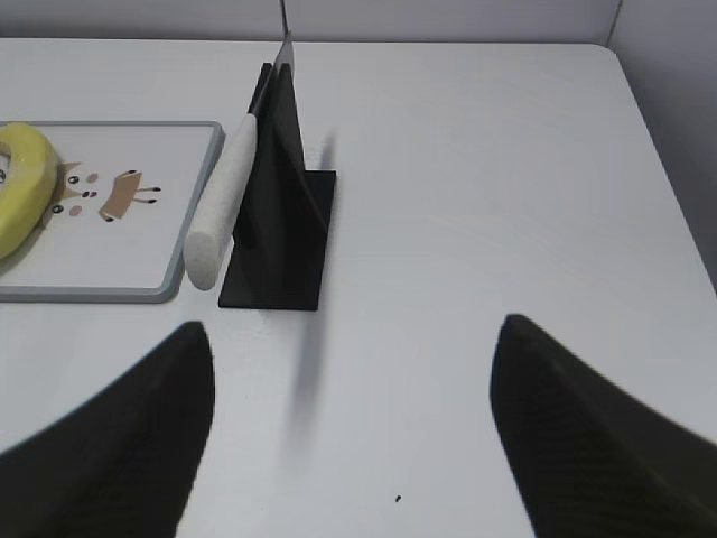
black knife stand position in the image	column 286, row 214
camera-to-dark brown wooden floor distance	not in this picture
